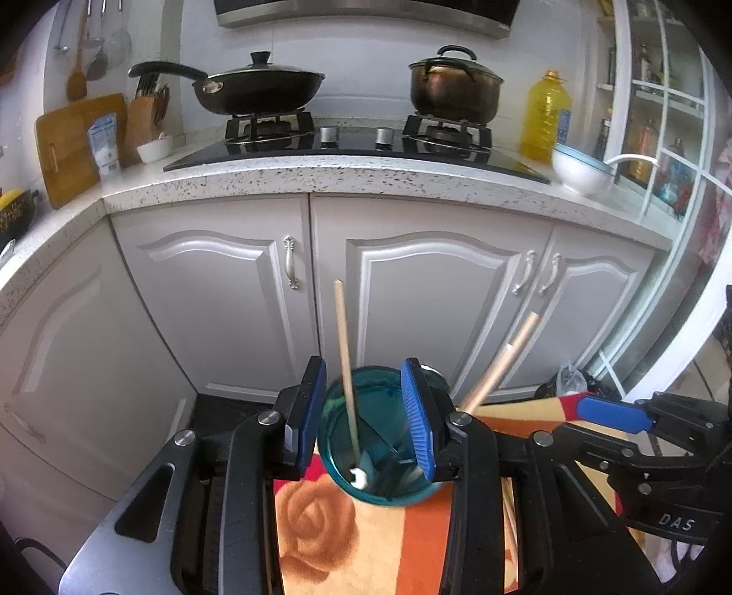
[request] Need depth of the orange patterned cloth located at x=320, y=526 from the camera. Reply in plain English.
[reply] From the viewpoint of this photo, the orange patterned cloth located at x=320, y=526 is 23.5 centimeters away.
[request] From the camera, how far is the teal cup located at x=389, y=496? Reply in plain English.
[reply] The camera sees the teal cup located at x=389, y=496 at a depth of 18.4 centimeters.
[request] Which is the far one, the surface at x=248, y=494 or the surface at x=311, y=381? Reply in plain English.
[reply] Checking the surface at x=248, y=494 against the surface at x=311, y=381, the farther from the camera turns out to be the surface at x=311, y=381.
[request] Of the surface at x=384, y=67 and the surface at x=350, y=207, which lies nearer to the camera? Reply in plain English.
[reply] Comparing how far the surface at x=384, y=67 and the surface at x=350, y=207 are from the camera, the nearer is the surface at x=350, y=207.
